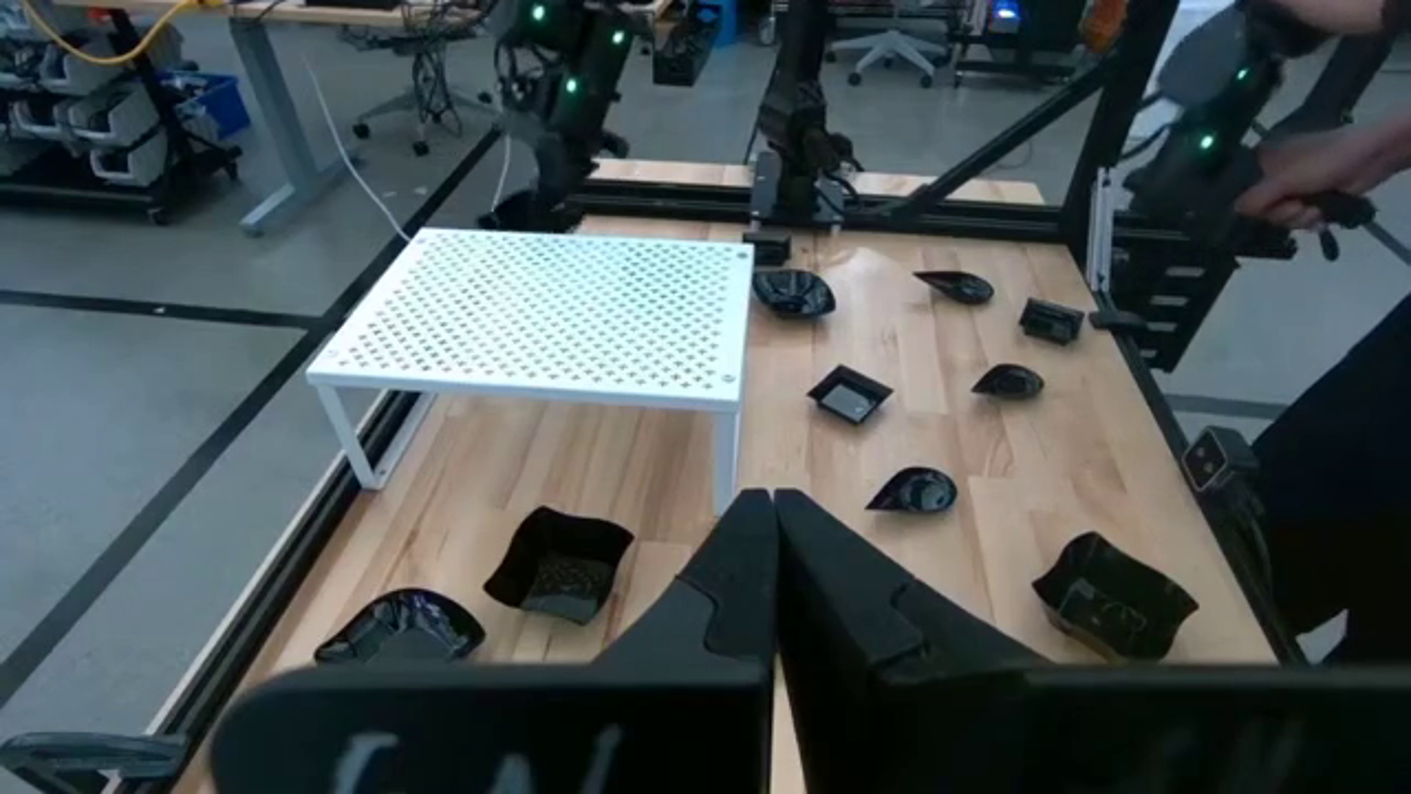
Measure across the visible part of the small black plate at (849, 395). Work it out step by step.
Physical size ≈ 5.7 cm
Edge pixels: (823, 382), (874, 407)
Size in pixels = √((874 − 823)² + (407 − 382)²) = 57 px
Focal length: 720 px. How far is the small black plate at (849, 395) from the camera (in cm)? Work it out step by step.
Depth = focal length × physical size / size in pixels = 720 × 5.7 / 57 = 72.0 cm
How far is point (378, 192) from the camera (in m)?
2.80
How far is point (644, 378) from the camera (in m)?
0.52
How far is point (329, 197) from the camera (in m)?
2.83
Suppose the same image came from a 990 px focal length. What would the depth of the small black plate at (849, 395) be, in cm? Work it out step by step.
Depth = focal length × physical size / size in pixels = 990 × 5.7 / 57 = 99.0 cm
